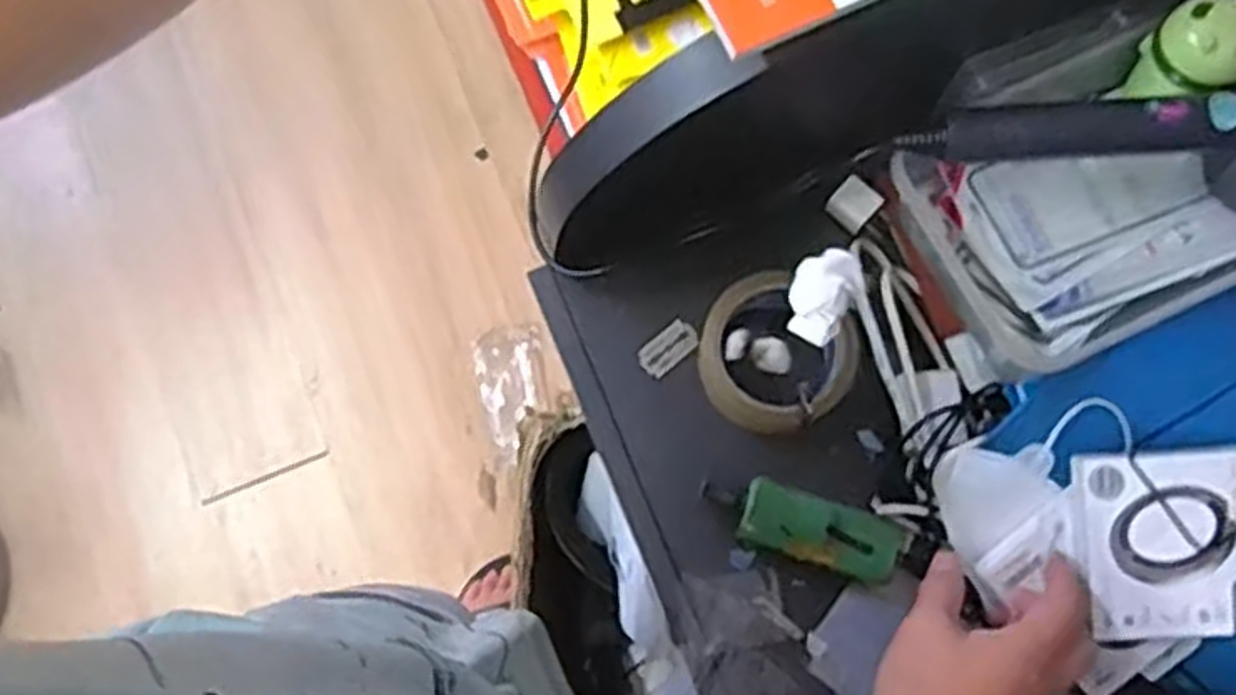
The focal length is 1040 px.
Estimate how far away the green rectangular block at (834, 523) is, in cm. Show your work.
Opposite edges: (743, 505), (899, 558)
Actual span ≈ 10.5 cm
Span in pixels = √((899 - 743)² + (558 - 505)²) = 165 px
Depth = focal length · actual span / span in pixels = 1040 · 10.5 / 165 = 66.2 cm
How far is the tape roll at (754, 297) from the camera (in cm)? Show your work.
Opposite edges: (778, 270), (778, 434)
Actual span ≈ 10.7 cm
Span in pixels = 434 - 270 = 164 px
Depth = focal length · actual span / span in pixels = 1040 · 10.7 / 164 = 67.9 cm
